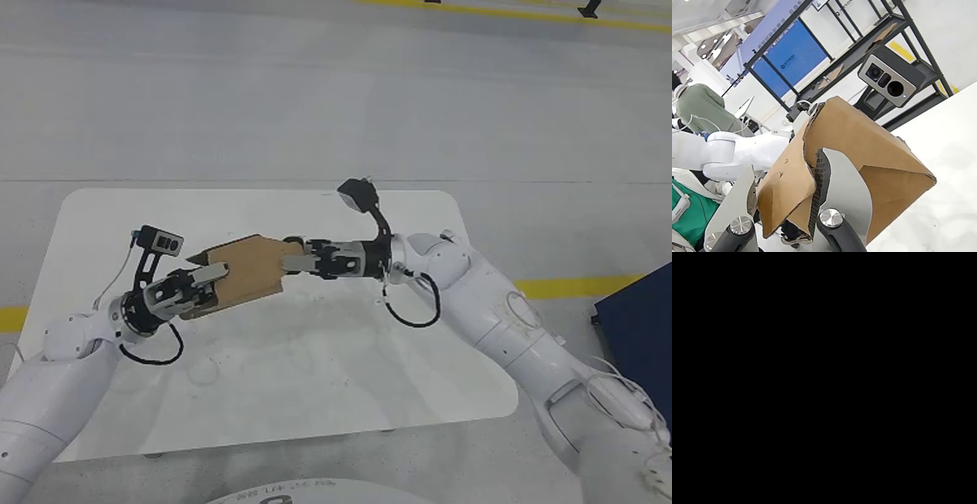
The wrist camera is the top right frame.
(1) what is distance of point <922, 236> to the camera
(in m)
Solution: The depth is 0.38 metres.
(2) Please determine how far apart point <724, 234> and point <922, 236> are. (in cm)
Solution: Straight line: 39 centimetres.
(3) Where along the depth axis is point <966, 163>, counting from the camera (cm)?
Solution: The camera is 44 centimetres from point <966, 163>.
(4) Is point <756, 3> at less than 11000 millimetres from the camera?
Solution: yes
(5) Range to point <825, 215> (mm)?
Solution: It's roughly 84 millimetres from the lens.
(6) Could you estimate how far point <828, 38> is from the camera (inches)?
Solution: Roughly 144 inches.
